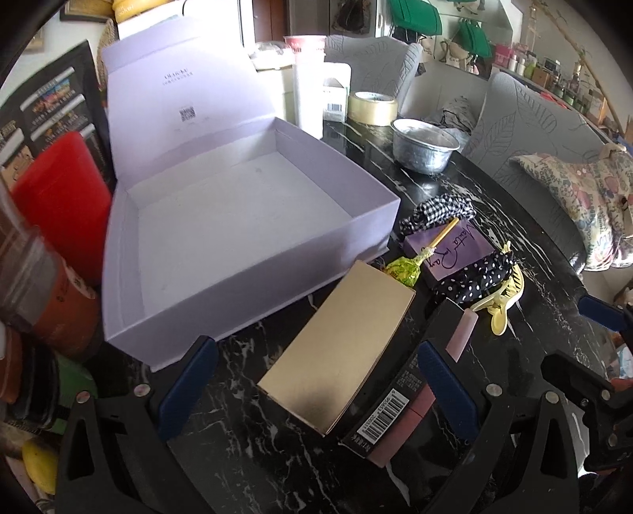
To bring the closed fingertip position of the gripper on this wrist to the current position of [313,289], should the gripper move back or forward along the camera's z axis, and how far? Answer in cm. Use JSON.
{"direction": "forward", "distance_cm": 5.5}

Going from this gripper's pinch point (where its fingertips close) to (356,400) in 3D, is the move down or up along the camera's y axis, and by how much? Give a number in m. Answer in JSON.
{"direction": "down", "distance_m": 0.051}

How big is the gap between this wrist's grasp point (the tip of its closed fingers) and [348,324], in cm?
1.9

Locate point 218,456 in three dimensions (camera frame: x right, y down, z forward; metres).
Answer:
(-0.063, 0.122, 0.113)

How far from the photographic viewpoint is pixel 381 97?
40.7 centimetres

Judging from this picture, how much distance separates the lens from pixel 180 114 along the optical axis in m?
0.229

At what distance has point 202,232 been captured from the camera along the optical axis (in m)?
0.223

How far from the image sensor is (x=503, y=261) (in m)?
0.170

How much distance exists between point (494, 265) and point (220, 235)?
0.834 feet

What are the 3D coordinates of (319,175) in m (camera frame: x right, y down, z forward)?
(0.004, -0.100, 0.250)

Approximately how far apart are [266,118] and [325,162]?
0.400 feet

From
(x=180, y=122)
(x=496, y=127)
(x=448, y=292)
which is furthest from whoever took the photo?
(x=496, y=127)

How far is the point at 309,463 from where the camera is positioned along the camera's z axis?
0.374ft

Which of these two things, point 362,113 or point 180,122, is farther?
point 362,113

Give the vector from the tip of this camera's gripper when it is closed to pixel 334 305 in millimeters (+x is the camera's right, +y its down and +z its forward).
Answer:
(11, -14, 7)

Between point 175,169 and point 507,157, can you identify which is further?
point 507,157

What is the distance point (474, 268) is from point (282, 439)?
0.192 metres

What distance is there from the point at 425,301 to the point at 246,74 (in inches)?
14.24

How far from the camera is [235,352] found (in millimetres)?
158

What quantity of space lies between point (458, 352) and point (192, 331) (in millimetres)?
182

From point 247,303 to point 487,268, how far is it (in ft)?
0.623

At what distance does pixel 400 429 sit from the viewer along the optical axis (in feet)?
0.377

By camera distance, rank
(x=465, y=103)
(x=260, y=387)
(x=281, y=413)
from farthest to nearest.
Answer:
(x=465, y=103)
(x=281, y=413)
(x=260, y=387)

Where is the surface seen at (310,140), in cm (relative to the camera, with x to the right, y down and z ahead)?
(-0.5, -13.6, 23.4)

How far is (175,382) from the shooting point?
0.068m

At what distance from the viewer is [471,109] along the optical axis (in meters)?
1.335
